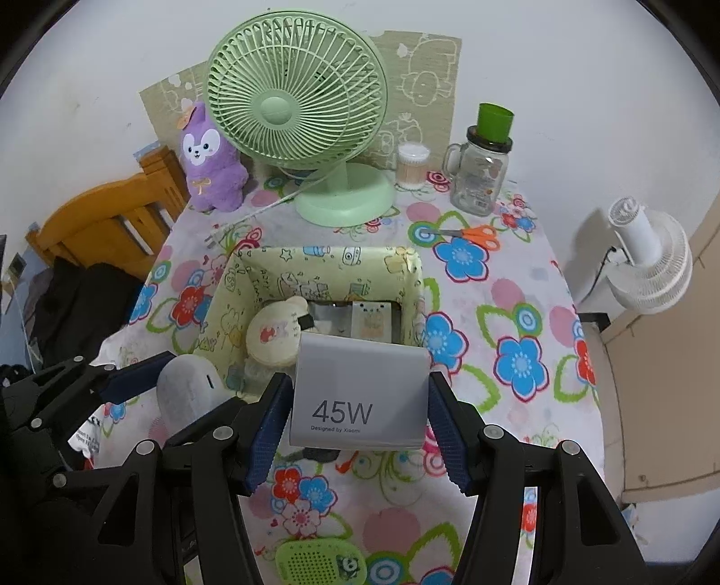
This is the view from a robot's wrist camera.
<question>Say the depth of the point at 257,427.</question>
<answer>78 millimetres.</answer>
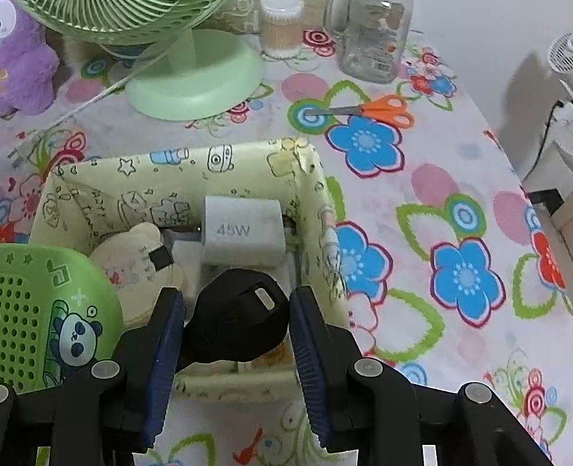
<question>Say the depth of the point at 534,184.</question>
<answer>1126 millimetres.</answer>
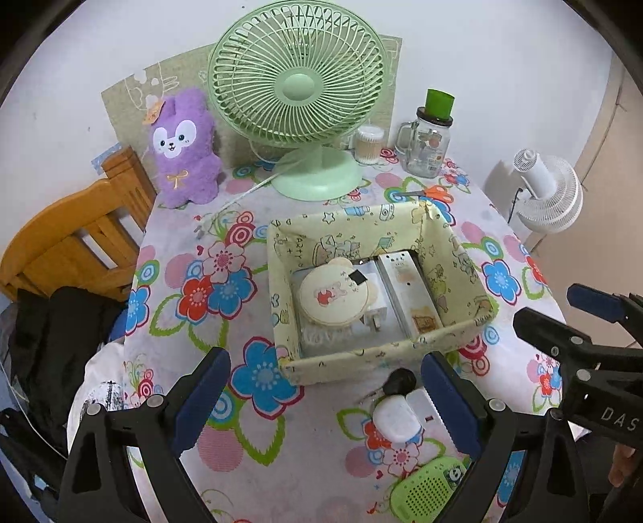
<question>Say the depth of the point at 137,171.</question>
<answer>362 millimetres.</answer>
